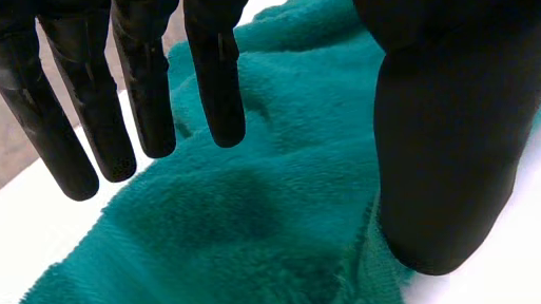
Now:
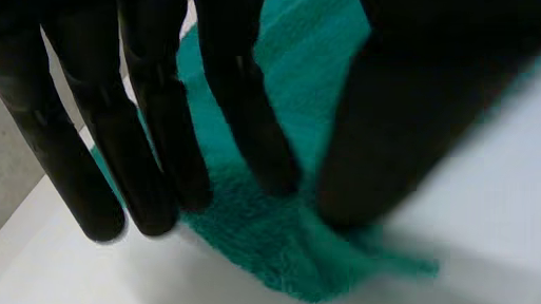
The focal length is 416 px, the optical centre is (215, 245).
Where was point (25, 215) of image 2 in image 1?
out of view
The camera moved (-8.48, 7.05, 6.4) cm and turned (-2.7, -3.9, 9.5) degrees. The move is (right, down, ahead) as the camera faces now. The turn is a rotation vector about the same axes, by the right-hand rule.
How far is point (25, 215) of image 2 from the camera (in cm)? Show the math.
Match in image 1: out of view, so can't triangulate
Depth: about 49.5 cm
